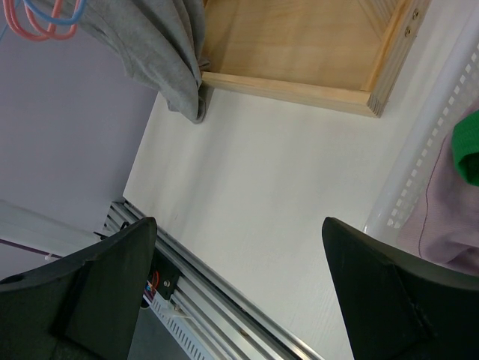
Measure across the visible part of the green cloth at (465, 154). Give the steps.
Actual size ≈ 5.4 cm
Endpoints: (465, 118), (465, 180)
Size in the image = 180 - 118 = 62 px
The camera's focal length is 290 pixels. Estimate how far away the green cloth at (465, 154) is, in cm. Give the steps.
Distance = focal length * actual size / size in the image = 290 * 5.4 / 62 = 25.3 cm
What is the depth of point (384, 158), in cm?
38.4
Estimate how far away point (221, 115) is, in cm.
62.3
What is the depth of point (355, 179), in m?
0.405
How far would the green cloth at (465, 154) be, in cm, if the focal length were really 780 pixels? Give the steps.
Distance = focal length * actual size / size in the image = 780 * 5.4 / 62 = 67.9 cm
